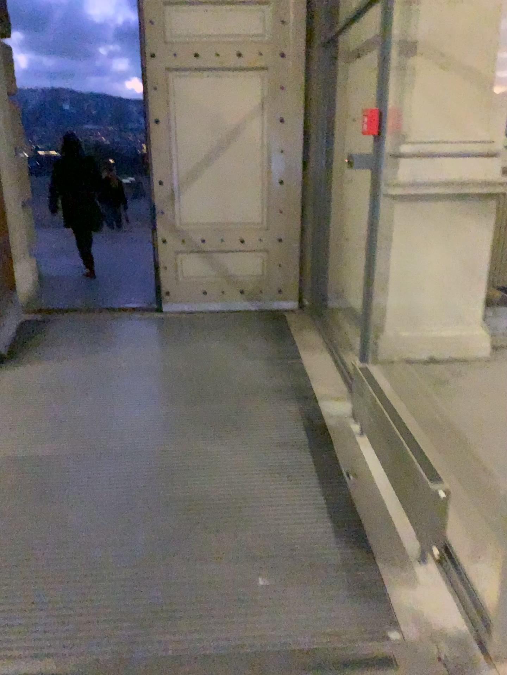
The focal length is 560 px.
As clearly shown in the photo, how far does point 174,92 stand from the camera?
16.0 feet

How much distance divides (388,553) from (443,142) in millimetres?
2835

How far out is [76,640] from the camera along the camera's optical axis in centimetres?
182

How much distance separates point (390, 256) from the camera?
405 centimetres

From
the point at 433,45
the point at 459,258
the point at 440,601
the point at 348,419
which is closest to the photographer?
the point at 440,601

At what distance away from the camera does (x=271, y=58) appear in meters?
4.85

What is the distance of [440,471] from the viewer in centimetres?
268

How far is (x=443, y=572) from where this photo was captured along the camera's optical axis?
2.05 meters

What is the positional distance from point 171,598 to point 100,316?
3.33m

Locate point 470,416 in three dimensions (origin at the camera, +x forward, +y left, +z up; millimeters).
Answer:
(3299, -1279, -509)

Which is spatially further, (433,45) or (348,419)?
(433,45)

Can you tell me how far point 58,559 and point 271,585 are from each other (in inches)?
32.8

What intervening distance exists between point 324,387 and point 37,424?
1.74 meters

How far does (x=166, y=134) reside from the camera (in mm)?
4977

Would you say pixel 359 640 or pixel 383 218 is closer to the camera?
pixel 359 640

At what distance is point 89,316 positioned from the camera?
4.96 m

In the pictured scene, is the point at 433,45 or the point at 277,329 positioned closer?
the point at 433,45

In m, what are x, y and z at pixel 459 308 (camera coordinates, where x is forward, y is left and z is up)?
(4.21, -1.55, 0.16)

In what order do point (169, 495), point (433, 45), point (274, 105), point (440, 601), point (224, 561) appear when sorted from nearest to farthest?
1. point (440, 601)
2. point (224, 561)
3. point (169, 495)
4. point (433, 45)
5. point (274, 105)

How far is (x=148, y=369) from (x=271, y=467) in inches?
57.3

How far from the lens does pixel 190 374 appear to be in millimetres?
3824

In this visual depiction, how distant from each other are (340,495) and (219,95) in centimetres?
375

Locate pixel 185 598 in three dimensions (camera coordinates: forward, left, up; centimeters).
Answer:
(200, 24, -96)
